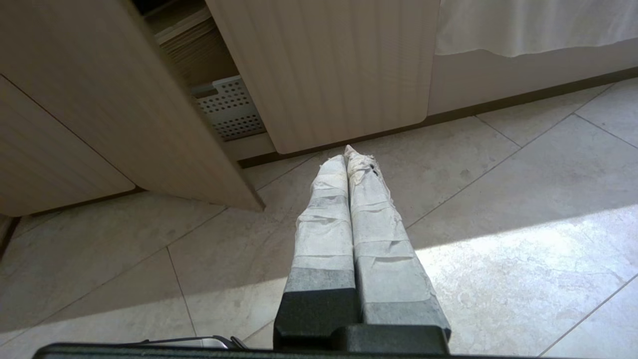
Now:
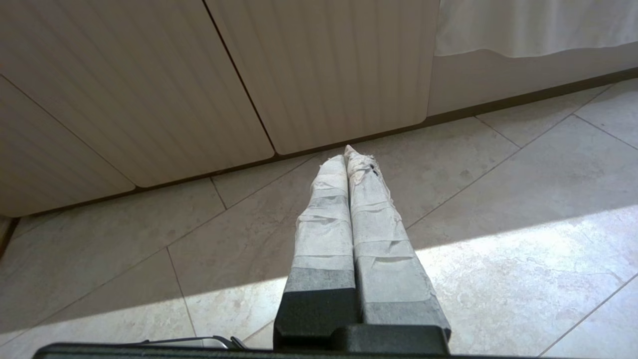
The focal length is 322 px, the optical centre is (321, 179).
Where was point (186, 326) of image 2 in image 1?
[186, 325]
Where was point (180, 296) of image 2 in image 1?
[180, 295]
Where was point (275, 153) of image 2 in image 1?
[275, 152]
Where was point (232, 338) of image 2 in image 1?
[232, 338]
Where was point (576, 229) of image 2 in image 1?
[577, 229]
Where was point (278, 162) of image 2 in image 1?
[278, 161]
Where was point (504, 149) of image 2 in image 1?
[505, 148]
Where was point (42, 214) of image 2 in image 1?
[42, 213]
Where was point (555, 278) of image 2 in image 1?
[556, 278]
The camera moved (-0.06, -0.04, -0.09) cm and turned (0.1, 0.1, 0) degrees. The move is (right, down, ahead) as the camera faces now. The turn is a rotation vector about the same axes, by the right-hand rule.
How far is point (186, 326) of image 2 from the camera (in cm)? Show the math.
In image 1: (186, 325)
Lens distortion: small
Without the rotation = (186, 325) rotated by (-0.1, -0.1, 0) degrees = (185, 326)
Disparity in x = 185 − 186 = -1 px, too small to triangulate
Estimated depth ≈ 72.4 cm
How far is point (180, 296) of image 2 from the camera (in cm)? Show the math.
In image 1: (180, 295)
Lens distortion: small
Without the rotation = (180, 295) rotated by (-0.1, -0.1, 0) degrees = (179, 296)
Disparity in x = 179 − 180 = -1 px, too small to triangulate
Estimated depth ≈ 76.9 cm
